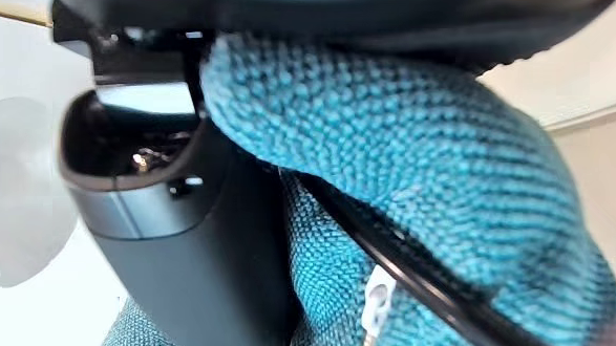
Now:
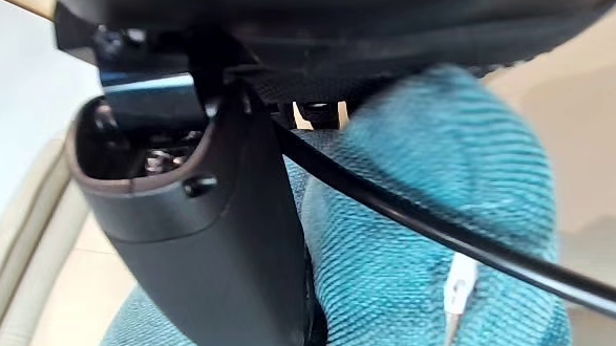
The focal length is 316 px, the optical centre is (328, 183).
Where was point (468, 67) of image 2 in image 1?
on the gripper
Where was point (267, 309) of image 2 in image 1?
on the gripper
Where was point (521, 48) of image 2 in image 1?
on the gripper
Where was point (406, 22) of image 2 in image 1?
on the gripper
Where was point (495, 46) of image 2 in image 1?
on the gripper
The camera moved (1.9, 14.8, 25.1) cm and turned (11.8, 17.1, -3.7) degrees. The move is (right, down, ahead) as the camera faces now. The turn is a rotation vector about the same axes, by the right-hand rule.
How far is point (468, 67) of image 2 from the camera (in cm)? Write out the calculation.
Same point in image 1: it moves with the camera, so can't triangulate
Depth by eye: about 5.9 cm
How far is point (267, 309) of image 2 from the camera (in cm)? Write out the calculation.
Same point in image 1: it moves with the camera, so can't triangulate
Depth by eye: about 6.0 cm
